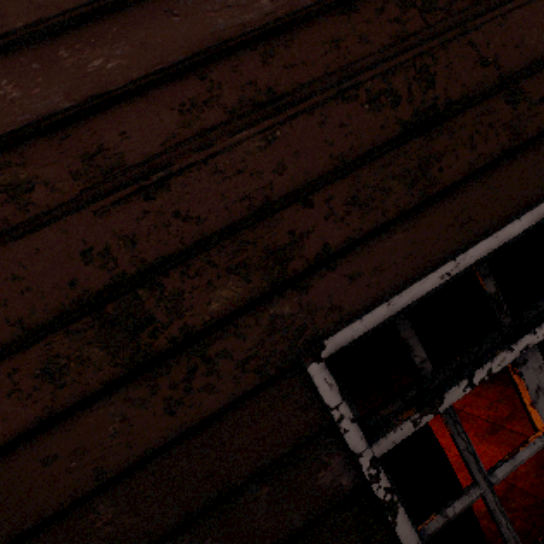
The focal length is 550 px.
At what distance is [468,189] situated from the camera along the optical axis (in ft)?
5.75

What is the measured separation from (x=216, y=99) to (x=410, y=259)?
0.74m

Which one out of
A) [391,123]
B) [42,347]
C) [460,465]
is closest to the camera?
[42,347]

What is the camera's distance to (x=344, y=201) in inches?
64.3

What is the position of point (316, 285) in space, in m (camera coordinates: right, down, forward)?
(0.13, 0.04, 1.61)

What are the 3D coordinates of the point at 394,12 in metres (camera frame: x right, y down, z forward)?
(0.38, -0.80, 1.69)

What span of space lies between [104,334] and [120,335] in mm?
39

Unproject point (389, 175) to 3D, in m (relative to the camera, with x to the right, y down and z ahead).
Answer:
(0.36, -0.29, 1.67)

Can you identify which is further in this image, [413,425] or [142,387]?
[413,425]

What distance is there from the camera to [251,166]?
155cm

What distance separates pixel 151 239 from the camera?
4.84ft

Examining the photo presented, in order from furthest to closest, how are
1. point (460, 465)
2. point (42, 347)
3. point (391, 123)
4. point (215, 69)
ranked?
point (460, 465) > point (391, 123) > point (215, 69) > point (42, 347)

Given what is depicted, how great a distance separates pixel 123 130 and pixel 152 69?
178 mm

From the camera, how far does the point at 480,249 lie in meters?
1.71

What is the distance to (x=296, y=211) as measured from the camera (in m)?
1.60

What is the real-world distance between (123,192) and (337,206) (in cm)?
60

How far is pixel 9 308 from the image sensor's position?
139cm

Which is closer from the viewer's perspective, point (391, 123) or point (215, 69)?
point (215, 69)

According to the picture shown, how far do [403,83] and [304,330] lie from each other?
0.81m

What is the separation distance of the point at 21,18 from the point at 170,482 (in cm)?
124

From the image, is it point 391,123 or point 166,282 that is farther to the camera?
point 391,123

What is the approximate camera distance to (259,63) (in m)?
1.58

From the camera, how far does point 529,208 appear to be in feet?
5.88
